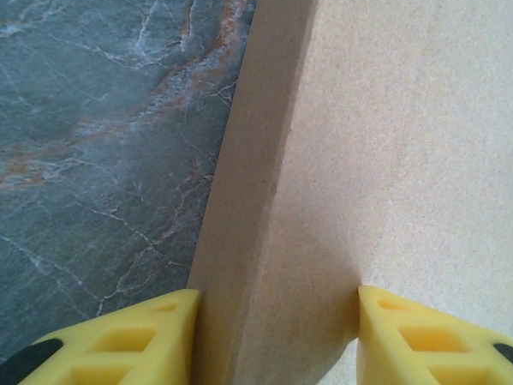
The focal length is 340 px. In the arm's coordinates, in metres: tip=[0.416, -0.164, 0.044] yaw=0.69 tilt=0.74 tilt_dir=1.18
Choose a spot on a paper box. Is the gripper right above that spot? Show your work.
Paper box: at (402, 145)
Where the gripper would land: (274, 304)
Gap right in the picture ≈ 0.038 m
Gap up in the picture ≈ 0.043 m
Picture right, in the arm's axes = (cos(yaw), sin(yaw)) = (cos(0.69), sin(0.69)) = (0.771, 0.637)
Picture up, in the arm's axes = (-sin(yaw), cos(yaw)) = (-0.637, 0.771)
Move = gap right · picture right + gap up · picture up = 0.038 · (0.771, 0.637) + 0.043 · (-0.637, 0.771) = (0.002, 0.057) m
Target = tip + move = (0.416, -0.164) + (0.002, 0.057) = (0.418, -0.107) m
Distance to move = √(0.002² + 0.057²) = 0.057 m
Lined up (within 0.02 m)? 0.057 ≥ 0.02, so no
